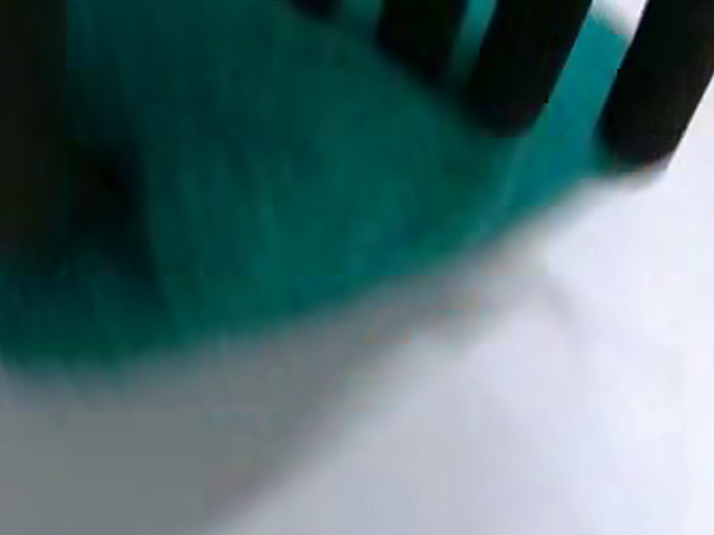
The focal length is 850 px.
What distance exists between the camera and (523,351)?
0.208 meters

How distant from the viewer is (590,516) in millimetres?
186

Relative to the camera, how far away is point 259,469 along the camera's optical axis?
144mm

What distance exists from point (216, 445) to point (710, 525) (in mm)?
133

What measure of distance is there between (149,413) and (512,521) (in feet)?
0.257

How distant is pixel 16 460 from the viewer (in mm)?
121

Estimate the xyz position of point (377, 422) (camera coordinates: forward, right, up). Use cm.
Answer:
(16.6, 0.4, -3.0)

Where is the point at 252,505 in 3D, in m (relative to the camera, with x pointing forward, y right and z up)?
(0.139, -0.017, -0.039)

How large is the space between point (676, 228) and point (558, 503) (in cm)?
15.3

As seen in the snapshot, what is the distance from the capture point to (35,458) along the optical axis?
0.402ft

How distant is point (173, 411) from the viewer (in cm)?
14.0

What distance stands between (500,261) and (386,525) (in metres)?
0.090

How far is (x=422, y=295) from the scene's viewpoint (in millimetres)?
194

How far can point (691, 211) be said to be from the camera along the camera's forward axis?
32.0 cm

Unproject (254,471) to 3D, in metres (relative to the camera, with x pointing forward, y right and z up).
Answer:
(0.143, -0.017, -0.034)

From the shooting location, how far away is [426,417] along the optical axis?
17.5 centimetres

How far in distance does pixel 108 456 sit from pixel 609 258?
17.6cm
